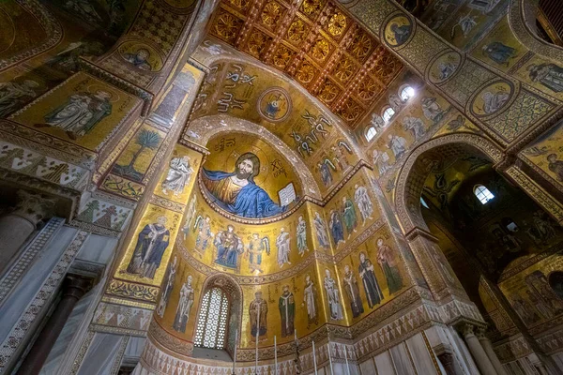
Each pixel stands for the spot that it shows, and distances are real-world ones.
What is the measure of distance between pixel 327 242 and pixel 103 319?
7.46 metres

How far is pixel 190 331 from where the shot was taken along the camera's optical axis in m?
7.79

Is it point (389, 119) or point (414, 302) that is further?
point (389, 119)

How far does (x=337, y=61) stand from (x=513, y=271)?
1124cm

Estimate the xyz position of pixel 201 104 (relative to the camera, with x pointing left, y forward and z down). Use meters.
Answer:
(3.29, 11.31, -3.41)

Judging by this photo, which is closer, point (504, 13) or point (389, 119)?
point (504, 13)

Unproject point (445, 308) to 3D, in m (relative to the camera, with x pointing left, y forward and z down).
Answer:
(-4.02, 6.77, 2.98)

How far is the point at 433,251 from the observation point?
807 centimetres

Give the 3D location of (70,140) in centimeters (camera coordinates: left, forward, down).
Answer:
(295, 385, -66)

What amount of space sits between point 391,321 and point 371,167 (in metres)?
5.81

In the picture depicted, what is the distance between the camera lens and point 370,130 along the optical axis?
12039 millimetres

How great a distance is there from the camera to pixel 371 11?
10.4 m

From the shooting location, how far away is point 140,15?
19.6 feet

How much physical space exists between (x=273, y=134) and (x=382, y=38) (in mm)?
6216

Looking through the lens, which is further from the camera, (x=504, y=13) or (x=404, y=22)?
(x=404, y=22)

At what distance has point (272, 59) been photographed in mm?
12539

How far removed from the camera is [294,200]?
41.1 feet

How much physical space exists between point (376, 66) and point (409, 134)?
3.60 meters

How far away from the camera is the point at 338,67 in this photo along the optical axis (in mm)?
12438

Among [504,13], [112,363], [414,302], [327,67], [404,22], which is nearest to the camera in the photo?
[112,363]

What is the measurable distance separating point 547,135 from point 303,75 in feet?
30.7

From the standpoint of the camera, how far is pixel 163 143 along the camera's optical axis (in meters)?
6.11

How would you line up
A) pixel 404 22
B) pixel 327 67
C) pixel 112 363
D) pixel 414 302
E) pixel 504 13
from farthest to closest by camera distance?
pixel 327 67 > pixel 404 22 > pixel 504 13 > pixel 414 302 > pixel 112 363
